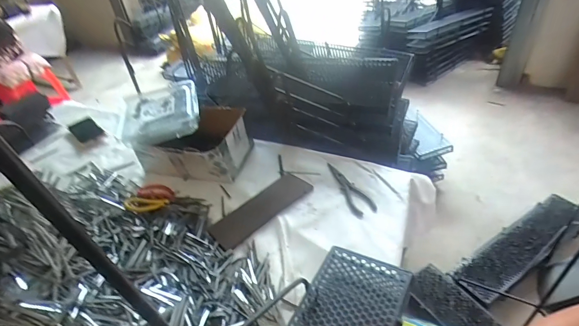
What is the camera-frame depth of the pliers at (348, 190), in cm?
82.3
